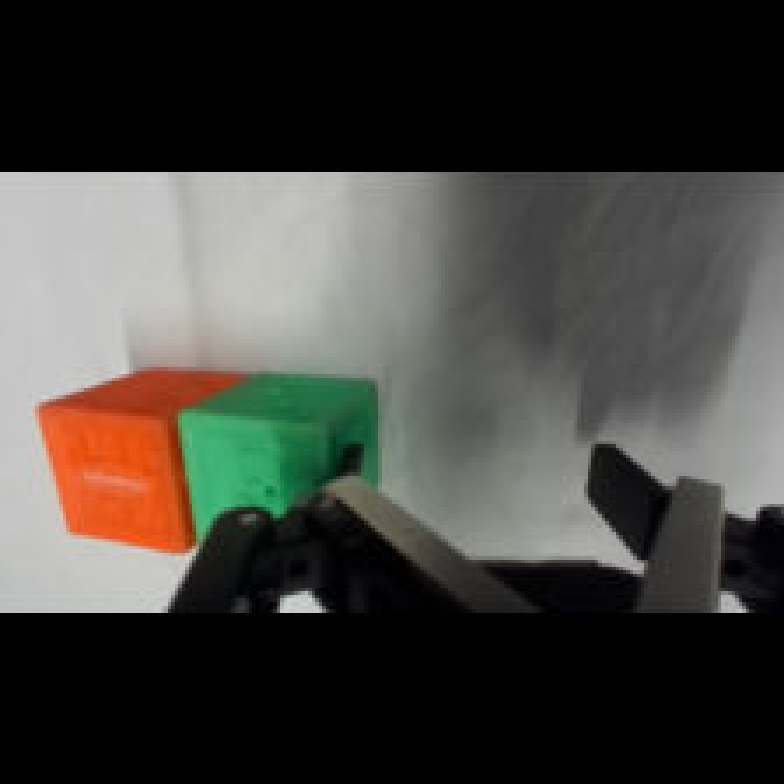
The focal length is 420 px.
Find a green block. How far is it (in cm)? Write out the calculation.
Position in the image: (264, 442)
Edges: (188, 472), (374, 412)
Span in the image = sqrt((374 - 188)^2 + (472 - 412)^2) = 195 px
True span: about 7.2 cm
Distance from the camera = focal length * true span / span in the image = 420 * 7.2 / 195 = 15.5 cm
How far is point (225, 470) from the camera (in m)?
0.147
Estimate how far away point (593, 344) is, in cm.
16.5
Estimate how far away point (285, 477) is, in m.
0.143
